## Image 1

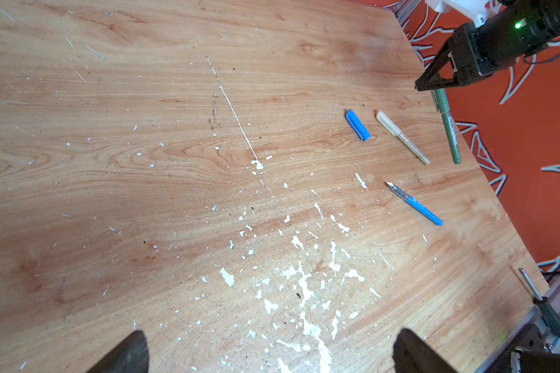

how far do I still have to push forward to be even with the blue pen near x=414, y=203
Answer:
around 12.4 inches
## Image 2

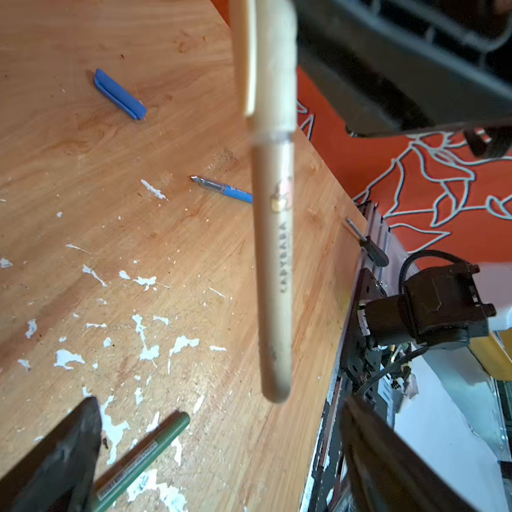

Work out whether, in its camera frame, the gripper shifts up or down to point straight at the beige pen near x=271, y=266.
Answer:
up
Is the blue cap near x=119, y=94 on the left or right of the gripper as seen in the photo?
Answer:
left
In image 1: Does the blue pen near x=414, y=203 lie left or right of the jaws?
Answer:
right
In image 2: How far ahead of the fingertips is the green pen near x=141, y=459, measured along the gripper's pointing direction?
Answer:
around 2.0 inches
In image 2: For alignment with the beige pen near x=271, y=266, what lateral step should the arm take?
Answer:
0.6 inches right
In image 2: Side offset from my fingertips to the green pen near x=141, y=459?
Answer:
2.0 inches left
